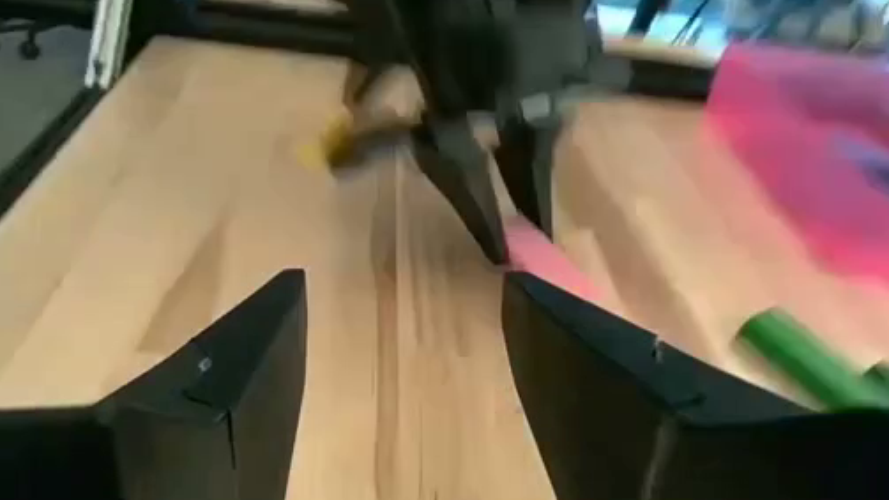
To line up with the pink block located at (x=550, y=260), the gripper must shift right.
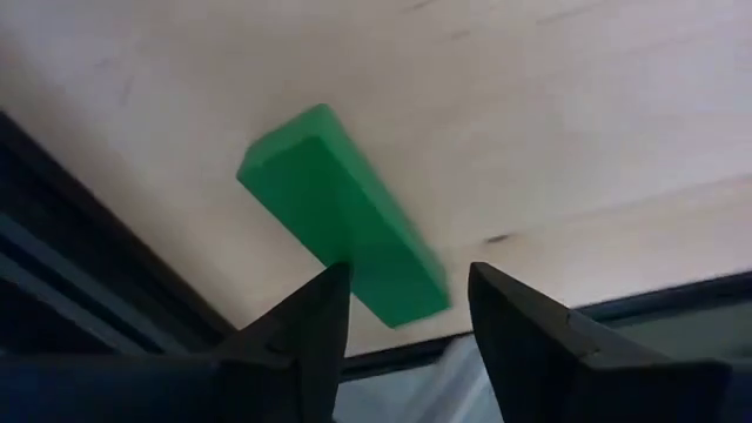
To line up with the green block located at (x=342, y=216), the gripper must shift left.
